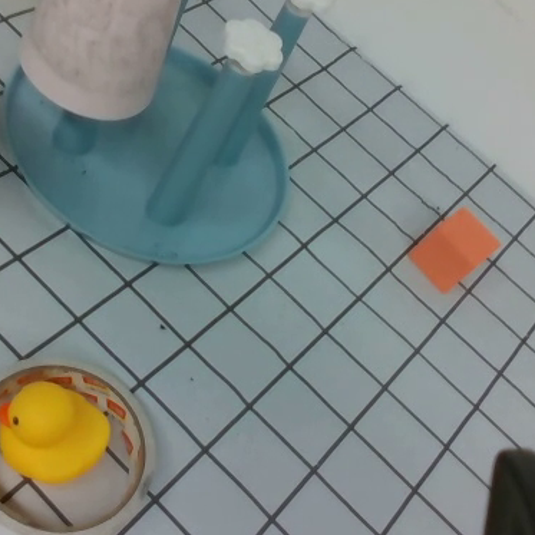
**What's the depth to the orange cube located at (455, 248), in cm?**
55.3 cm.

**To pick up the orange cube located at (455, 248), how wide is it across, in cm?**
5.0 cm.

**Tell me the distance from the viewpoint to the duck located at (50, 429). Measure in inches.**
14.8 in.

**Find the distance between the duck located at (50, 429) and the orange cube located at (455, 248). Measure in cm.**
29.9 cm.

